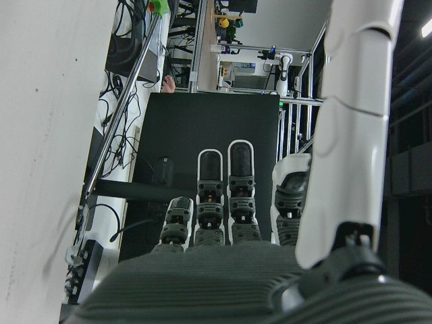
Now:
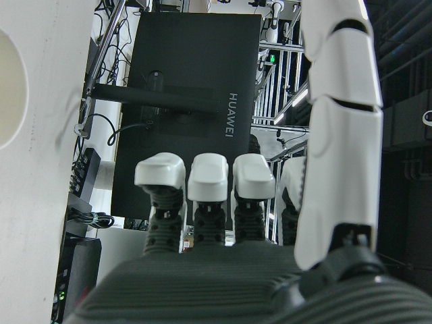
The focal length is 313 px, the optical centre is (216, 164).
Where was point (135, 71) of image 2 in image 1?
[142, 157]
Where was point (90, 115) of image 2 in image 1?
[92, 206]
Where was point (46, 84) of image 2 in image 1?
[32, 209]
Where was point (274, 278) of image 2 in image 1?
on the gripper
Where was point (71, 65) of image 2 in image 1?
[66, 174]
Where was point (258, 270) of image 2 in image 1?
on the gripper
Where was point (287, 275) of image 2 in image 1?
on the gripper
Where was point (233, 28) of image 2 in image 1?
[249, 109]
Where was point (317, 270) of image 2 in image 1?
on the gripper
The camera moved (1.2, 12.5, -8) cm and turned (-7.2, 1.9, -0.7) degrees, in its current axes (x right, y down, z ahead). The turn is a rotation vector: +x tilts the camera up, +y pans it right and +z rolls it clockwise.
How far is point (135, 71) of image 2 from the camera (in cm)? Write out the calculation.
Match in image 1: (142, 157)
Lens distortion: small
Without the rotation = (142, 157) rotated by (7.2, -1.9, 0.7) degrees = (130, 116)
Shift in y = 116 − 71 = 45 px
Pixels from centre = 116 − 164 = -48 px
Depth = (focal length × move down − pixels from centre × move ahead) / shift = (313 × 12.5 − (-48) × (-8)) / 45 = (3912.5 − 384) / 45 = 3528.5 / 45 = 78.4 cm
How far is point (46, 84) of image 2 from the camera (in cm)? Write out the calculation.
Match in image 1: (32, 209)
Lens distortion: small
Without the rotation = (32, 209) rotated by (7.2, -1.9, 0.7) degrees = (19, 168)
Shift in y = 168 − 84 = 84 px
Pixels from centre = 168 − 164 = 4 px
Depth = (focal length × move down − pixels from centre × move ahead) / shift = (313 × 12.5 − 4 × (-8)) / 84 = (3912.5 − (-32)) / 84 = 3944.5 / 84 = 47.0 cm
